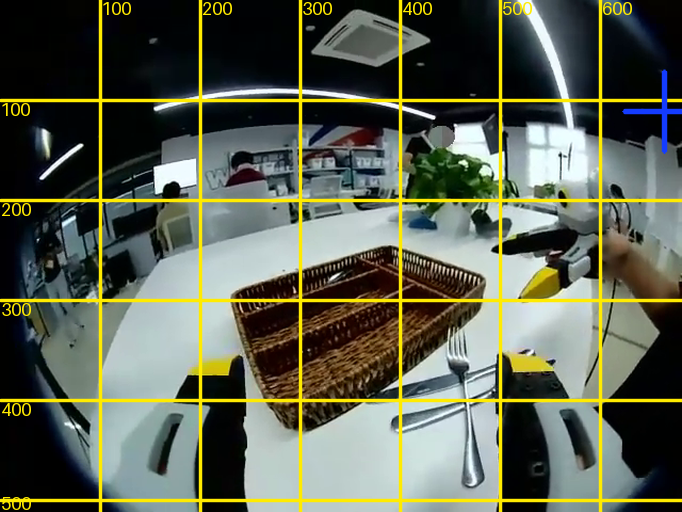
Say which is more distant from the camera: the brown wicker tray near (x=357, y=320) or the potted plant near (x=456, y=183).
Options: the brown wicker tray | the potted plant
the potted plant
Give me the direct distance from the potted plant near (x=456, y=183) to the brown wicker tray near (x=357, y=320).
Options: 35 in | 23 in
23 in
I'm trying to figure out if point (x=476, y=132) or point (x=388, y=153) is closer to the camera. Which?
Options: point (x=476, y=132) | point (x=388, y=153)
point (x=476, y=132)
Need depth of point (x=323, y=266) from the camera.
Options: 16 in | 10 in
16 in
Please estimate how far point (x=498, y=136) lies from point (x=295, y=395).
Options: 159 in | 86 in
86 in
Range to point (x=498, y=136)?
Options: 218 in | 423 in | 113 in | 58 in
58 in
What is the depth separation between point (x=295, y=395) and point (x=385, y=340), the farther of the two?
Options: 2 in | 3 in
3 in
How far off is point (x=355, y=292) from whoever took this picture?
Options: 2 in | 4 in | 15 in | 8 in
15 in
